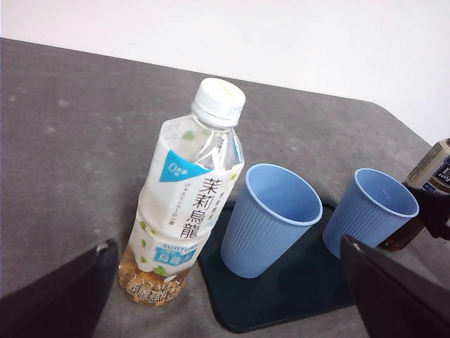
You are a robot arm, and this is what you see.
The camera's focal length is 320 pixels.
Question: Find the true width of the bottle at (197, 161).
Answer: 2.3 inches

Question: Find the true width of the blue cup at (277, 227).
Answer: 2.8 inches

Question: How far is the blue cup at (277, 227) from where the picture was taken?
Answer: 11.4 inches

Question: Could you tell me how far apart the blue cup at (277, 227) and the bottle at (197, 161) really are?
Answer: 4.9 inches

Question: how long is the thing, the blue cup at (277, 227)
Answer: 4.8 inches

